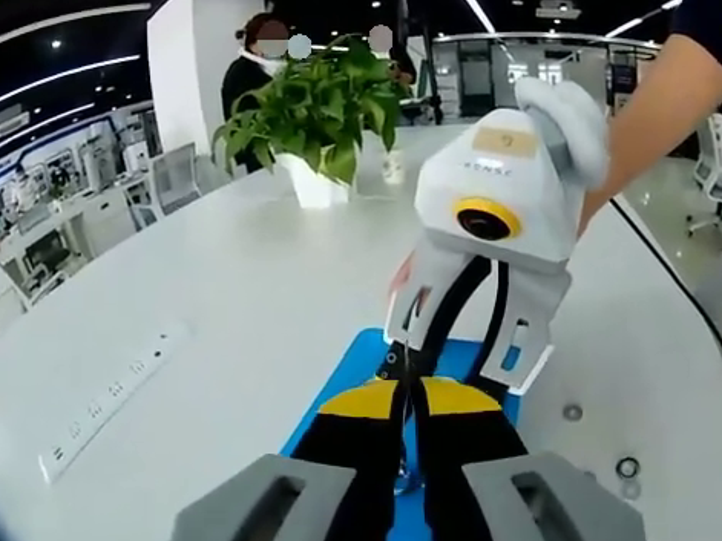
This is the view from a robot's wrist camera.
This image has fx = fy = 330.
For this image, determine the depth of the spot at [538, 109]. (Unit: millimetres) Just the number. 107
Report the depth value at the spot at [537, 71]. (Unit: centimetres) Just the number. 424.0
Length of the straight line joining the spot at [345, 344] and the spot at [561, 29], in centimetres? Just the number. 639.8
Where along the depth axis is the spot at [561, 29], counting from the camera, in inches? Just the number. 143.8
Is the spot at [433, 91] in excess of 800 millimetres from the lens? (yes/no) yes
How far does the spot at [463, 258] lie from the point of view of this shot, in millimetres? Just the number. 165
